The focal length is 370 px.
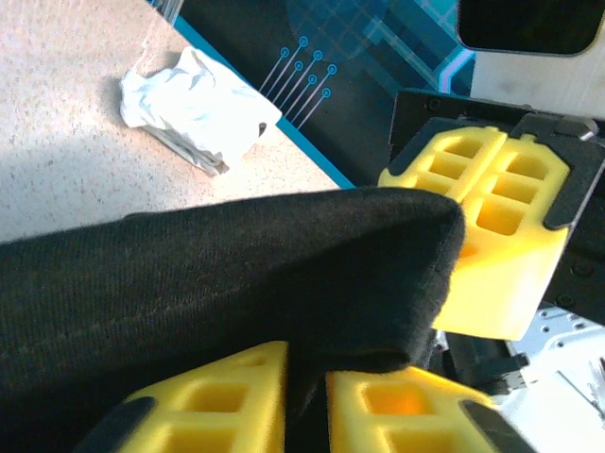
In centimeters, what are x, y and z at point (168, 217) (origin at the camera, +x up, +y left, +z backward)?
(0.2, 2.7, -7.3)

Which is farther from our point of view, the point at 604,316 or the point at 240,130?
the point at 240,130

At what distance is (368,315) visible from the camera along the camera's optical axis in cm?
7.7

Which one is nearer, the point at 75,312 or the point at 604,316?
the point at 75,312

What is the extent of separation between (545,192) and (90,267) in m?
0.107

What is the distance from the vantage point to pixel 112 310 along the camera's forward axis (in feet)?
0.231

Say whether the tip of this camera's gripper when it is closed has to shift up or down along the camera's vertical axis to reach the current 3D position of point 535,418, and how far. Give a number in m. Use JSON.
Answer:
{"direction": "down", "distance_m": 0.294}

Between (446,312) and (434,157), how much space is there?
48 millimetres

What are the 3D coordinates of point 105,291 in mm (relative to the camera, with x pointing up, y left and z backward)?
(-12, 37, -69)

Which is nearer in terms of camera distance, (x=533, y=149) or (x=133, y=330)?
(x=133, y=330)

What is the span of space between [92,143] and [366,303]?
43.9cm

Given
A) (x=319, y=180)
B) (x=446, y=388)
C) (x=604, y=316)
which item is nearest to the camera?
(x=446, y=388)

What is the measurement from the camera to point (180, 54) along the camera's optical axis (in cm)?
64.3

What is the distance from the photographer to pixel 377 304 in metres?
0.078

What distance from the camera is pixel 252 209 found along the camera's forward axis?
7.6 cm

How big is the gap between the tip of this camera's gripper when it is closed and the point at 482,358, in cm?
37.9

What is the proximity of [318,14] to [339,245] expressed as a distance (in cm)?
66.7

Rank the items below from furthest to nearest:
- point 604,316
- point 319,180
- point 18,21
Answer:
1. point 319,180
2. point 18,21
3. point 604,316

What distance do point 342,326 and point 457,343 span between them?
0.405 metres

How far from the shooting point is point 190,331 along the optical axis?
0.265ft

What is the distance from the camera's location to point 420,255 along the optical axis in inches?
3.22

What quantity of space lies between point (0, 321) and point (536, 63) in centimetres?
16.2

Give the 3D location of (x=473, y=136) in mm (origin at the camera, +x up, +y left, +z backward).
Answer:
(28, -53, -114)

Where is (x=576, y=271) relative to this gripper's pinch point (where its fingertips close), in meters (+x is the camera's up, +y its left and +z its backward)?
(0.018, -0.098, -0.039)

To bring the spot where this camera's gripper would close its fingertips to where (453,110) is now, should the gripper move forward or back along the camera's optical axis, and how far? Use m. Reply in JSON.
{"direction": "forward", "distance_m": 0.047}

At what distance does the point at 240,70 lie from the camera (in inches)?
29.32

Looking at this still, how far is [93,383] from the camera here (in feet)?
0.247
